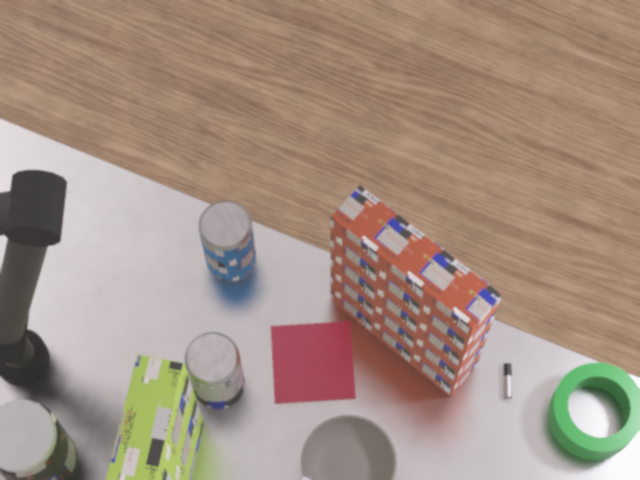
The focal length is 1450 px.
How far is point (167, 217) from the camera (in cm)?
190.7
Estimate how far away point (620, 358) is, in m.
2.626
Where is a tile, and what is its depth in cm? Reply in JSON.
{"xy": [312, 362], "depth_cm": 183.3}
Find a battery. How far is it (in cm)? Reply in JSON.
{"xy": [507, 380], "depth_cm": 181.5}
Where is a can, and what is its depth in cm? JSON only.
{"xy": [215, 370], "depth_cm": 170.6}
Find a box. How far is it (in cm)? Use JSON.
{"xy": [409, 291], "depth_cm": 160.4}
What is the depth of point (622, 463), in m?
1.787
